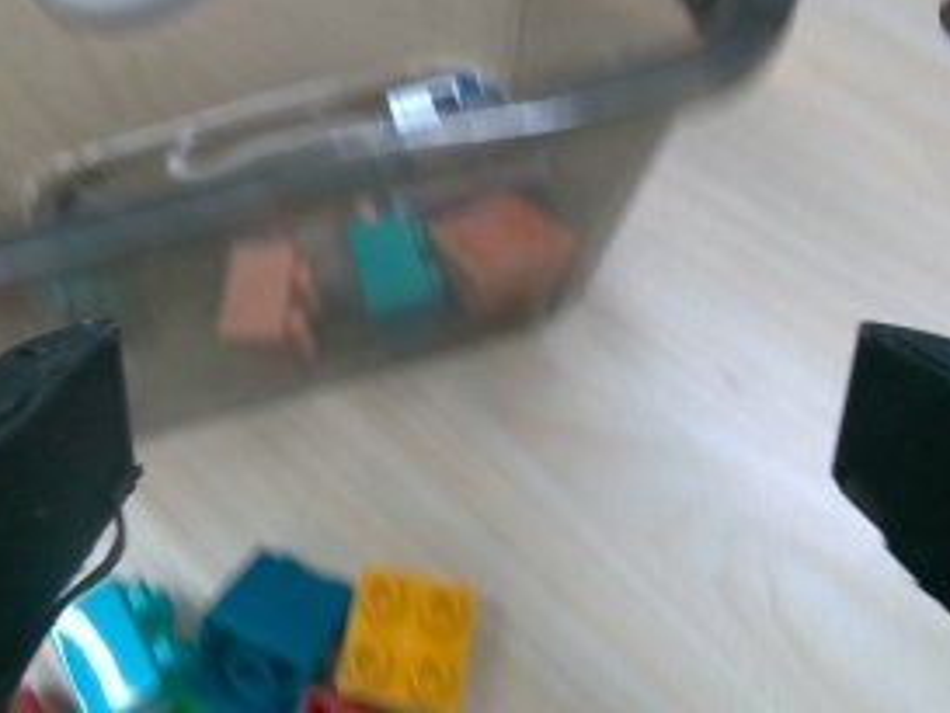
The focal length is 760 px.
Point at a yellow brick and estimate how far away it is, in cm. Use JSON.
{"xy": [405, 652], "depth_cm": 19.2}
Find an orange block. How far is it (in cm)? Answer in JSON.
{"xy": [506, 248], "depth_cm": 19.7}
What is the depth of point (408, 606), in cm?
19.8
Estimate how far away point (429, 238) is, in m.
0.176
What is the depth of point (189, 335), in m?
0.184
